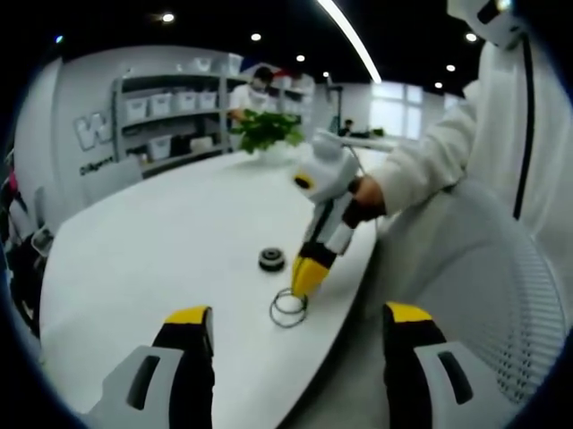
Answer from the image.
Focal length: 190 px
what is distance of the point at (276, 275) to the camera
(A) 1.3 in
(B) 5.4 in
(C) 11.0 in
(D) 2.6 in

C

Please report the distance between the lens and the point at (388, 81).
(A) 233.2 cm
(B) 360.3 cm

B

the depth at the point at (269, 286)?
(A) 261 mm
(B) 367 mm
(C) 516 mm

A

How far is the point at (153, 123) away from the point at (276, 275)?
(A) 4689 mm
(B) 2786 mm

B

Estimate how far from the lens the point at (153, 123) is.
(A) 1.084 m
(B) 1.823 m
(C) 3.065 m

B

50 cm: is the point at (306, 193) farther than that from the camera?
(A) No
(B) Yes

A

